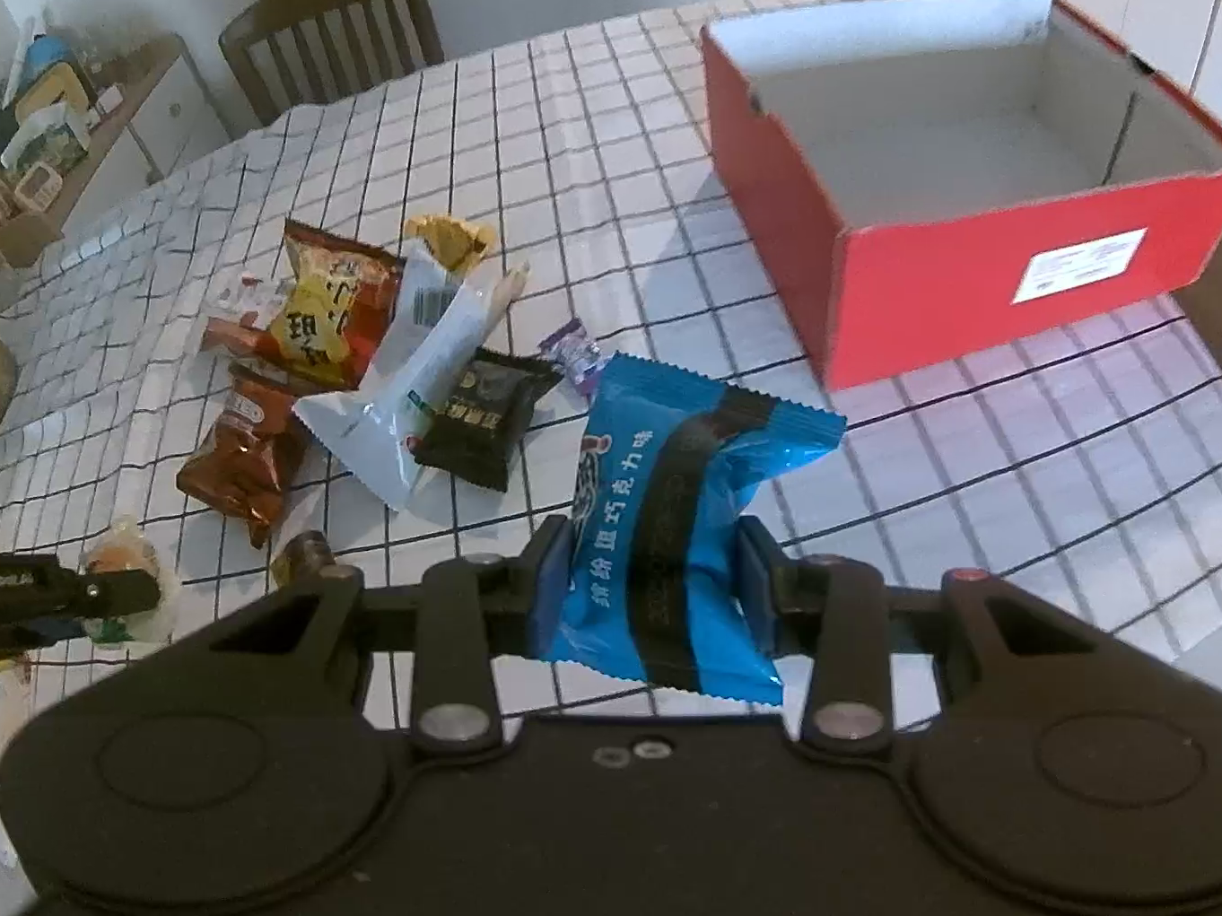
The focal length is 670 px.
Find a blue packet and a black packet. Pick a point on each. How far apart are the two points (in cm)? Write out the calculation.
Blue packet: at (676, 449), depth ≈ 12.4 cm
Black packet: at (471, 437), depth ≈ 30.5 cm
Gap in the image plane ≈ 9.1 cm
Depth gap = 30.5 - 12.4 = 18.1 cm
Total distance = √(gap in the image plane² + depth gap²) = √(9.1² + 18.1²) = 20.3 cm
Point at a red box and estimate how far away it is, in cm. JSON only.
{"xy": [945, 174], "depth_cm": 40.8}
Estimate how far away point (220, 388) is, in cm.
38.8
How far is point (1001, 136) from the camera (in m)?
0.43
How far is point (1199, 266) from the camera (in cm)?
30.9
